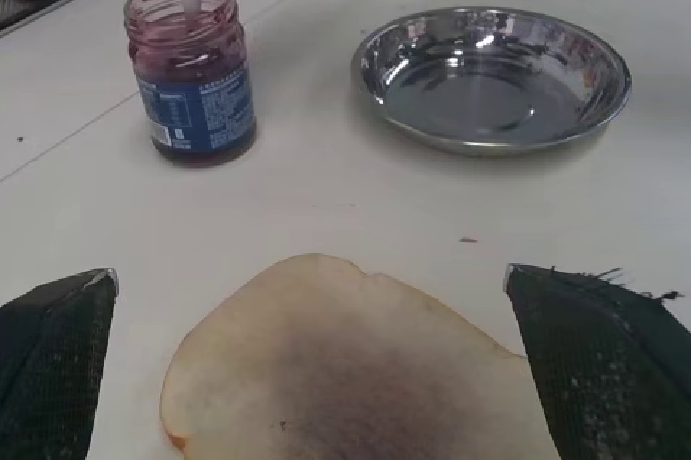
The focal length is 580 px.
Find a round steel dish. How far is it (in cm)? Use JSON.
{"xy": [473, 80], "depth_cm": 32.8}
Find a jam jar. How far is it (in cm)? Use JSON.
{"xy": [190, 58], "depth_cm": 26.2}
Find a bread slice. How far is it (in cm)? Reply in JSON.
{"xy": [367, 434], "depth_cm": 17.9}
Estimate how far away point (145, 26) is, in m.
0.257
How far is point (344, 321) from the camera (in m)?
0.211
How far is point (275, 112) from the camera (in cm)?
33.6
